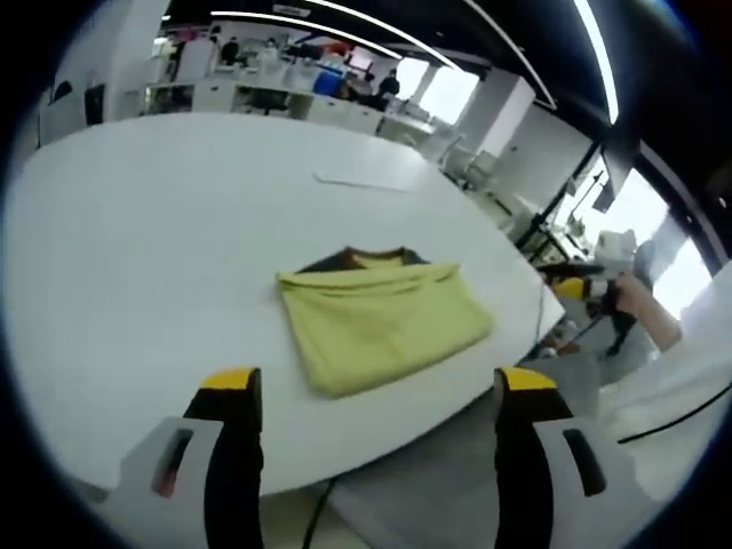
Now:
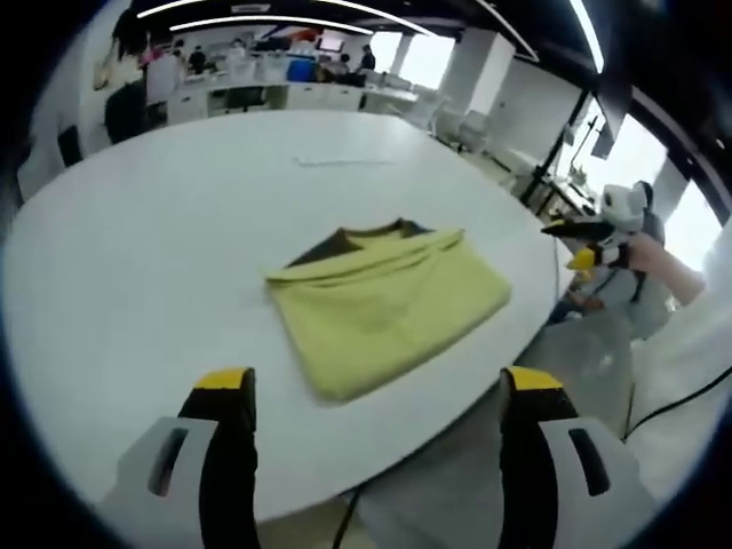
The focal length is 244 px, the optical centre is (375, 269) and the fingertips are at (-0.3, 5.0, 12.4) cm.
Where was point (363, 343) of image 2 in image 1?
[358, 350]
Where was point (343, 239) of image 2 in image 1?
[349, 257]
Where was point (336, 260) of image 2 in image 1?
[342, 274]
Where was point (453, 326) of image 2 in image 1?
[439, 347]
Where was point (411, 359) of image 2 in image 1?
[399, 370]
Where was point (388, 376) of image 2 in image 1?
[377, 382]
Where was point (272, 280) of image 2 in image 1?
[283, 281]
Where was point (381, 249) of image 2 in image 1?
[382, 272]
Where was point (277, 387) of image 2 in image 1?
[277, 378]
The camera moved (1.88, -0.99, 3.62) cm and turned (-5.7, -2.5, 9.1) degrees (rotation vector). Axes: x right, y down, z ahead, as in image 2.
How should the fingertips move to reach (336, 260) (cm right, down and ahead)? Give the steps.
In image 1: (342, 274)
Lens distortion: small
Without the rotation = (342, 274) rotated by (5.7, 2.5, -9.1) degrees = (352, 254)
Disparity in x = 352 - 336 = 16 px
Pixels from centre = 352 - 375 = -23 px
Depth = (focal length × move right - pixels from centre × move ahead) / disparity = (244 × 1.88 - (-23) × 3.62) / 16 = (458.72 - (-83.26)) / 16 = 541.98 / 16 = 33.9 cm
Right of the camera = (x - centre x) × depth / focal length = (336 - 375) × 33.9 / 244 = -5.4 cm
Down from the camera = (y - centre y) × depth / focal length = (260 - 269) × 33.9 / 244 = -1.3 cm
From the fingertips = (right, down, depth) - fingertips = (-5.4, -1.3, 33.9) - (-0.3, 5.0, 12.4) = (-5.1, -6.3, 21.5) cm
Between the fingers? no
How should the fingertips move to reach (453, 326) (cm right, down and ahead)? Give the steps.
In image 1: (439, 347)
Lens distortion: too large to triangulate
Depth ≈ 30.7 cm
Right of the camera ≈ 10.4 cm
Down from the camera ≈ 7.6 cm
From the fingertips = (right, down, depth) - fingertips = (10.4, 7.6, 30.7) - (-0.3, 5.0, 12.4) = (10.7, 2.6, 18.3) cm
Between the fingers? no
